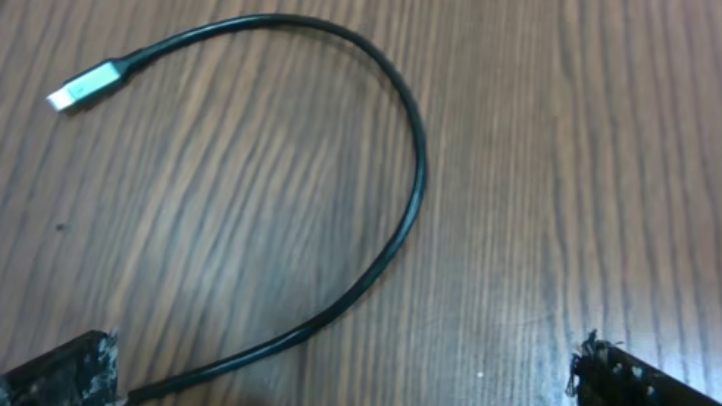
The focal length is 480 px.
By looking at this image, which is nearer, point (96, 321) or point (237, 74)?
point (96, 321)

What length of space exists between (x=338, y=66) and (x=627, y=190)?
13.6 centimetres

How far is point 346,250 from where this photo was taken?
19.0 centimetres

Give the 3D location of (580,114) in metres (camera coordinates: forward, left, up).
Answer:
(0.214, -0.098, 0.040)

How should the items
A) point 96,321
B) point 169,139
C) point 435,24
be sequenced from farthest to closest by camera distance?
point 435,24 → point 169,139 → point 96,321

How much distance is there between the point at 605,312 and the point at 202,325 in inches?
6.15

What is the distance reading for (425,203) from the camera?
19.7 cm

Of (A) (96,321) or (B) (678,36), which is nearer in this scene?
(A) (96,321)

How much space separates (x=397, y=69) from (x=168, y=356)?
150mm

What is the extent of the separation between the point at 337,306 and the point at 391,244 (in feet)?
0.103

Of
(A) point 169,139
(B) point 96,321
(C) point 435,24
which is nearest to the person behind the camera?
(B) point 96,321

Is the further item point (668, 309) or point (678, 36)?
point (678, 36)

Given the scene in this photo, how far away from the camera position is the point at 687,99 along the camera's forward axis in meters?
0.220

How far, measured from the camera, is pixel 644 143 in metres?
0.212

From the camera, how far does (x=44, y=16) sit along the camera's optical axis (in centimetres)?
21.0

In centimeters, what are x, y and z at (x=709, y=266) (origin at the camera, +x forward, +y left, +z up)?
(19.8, -14.4, -2.6)

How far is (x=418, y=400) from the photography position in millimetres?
176

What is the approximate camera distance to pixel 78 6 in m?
0.213

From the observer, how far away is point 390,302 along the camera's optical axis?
0.185 metres

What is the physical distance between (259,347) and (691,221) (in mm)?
185

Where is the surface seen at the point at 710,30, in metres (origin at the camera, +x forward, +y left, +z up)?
(0.232, -0.171, 0.085)

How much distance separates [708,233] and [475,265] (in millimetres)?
102

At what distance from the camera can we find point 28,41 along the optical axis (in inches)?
8.11
